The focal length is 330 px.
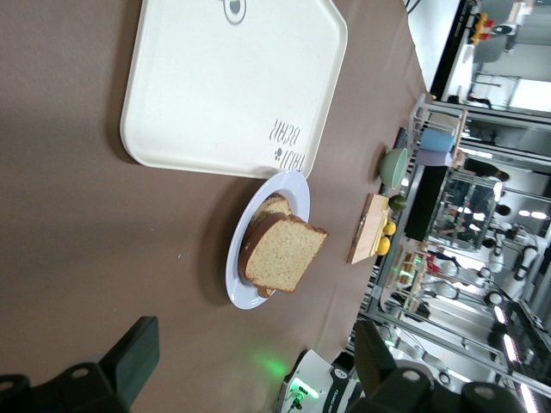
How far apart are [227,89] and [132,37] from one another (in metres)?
0.12

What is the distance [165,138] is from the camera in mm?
312

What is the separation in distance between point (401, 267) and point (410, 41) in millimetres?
1643

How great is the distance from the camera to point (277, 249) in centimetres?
45.5

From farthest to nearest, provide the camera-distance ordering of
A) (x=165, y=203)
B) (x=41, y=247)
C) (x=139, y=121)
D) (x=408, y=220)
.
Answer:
1. (x=408, y=220)
2. (x=165, y=203)
3. (x=139, y=121)
4. (x=41, y=247)

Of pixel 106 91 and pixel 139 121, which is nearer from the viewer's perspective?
pixel 106 91

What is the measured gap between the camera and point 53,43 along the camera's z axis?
21.5 cm

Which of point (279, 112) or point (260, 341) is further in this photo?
point (260, 341)

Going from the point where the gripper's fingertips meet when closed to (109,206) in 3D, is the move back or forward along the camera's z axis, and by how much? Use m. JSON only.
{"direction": "forward", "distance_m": 0.122}

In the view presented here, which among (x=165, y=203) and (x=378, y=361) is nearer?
(x=378, y=361)

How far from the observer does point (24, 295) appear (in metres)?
0.25

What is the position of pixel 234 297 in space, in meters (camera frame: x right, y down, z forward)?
(-0.059, 0.118, 0.453)

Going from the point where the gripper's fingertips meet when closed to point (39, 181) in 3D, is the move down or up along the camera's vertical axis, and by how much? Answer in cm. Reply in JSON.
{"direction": "up", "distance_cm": 8.3}

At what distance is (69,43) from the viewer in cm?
22.3

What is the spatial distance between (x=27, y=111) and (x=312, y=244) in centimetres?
37.9

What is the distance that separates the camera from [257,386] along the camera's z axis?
73.1cm

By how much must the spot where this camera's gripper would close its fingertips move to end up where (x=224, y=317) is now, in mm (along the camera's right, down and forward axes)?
(-73, 102, 349)

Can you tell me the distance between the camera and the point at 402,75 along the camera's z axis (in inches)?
37.41

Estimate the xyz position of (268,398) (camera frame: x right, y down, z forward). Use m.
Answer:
(-0.025, 0.464, 0.816)

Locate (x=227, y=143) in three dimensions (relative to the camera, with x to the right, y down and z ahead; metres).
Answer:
(-0.059, -0.078, 0.391)

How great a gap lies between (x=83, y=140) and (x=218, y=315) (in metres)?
0.33

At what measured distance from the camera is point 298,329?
857 millimetres

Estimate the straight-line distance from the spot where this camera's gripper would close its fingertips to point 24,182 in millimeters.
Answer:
192

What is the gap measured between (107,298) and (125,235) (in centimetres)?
6.4

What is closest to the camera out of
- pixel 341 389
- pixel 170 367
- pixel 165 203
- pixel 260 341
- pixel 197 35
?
pixel 197 35

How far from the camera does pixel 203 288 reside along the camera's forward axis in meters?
0.44

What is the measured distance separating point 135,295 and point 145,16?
0.26 metres
